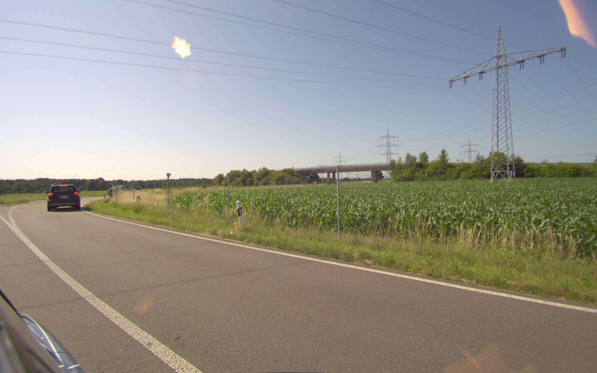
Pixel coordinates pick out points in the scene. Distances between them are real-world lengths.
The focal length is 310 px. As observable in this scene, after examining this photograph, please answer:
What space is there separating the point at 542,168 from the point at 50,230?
3941 inches

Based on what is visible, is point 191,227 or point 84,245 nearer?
point 84,245

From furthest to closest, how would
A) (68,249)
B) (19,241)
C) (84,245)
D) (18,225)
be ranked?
(18,225)
(19,241)
(84,245)
(68,249)

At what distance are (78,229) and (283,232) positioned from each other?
7851 millimetres

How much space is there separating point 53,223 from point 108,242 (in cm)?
759

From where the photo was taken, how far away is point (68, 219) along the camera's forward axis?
1599cm

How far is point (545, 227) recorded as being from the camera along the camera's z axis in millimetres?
8418

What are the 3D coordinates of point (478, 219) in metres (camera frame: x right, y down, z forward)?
(5.59, 1.01, 9.41)

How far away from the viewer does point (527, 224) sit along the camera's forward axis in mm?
8028

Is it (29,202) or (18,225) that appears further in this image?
(29,202)

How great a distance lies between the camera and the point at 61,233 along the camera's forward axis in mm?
10832

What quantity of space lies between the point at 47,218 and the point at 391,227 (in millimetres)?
17378

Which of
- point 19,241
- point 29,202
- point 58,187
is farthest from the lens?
point 29,202

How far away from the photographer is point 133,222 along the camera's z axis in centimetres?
1415

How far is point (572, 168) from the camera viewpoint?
75.9 meters

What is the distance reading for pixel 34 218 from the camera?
16791 mm

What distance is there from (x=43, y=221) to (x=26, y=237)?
6.45 metres

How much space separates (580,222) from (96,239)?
13.6 metres

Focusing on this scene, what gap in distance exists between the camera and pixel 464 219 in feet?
33.8

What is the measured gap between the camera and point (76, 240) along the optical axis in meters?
9.27

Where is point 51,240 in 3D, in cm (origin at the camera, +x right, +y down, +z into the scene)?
(-734, 161, 940)

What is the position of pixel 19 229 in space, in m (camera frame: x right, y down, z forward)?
(-10.64, 1.67, 12.03)
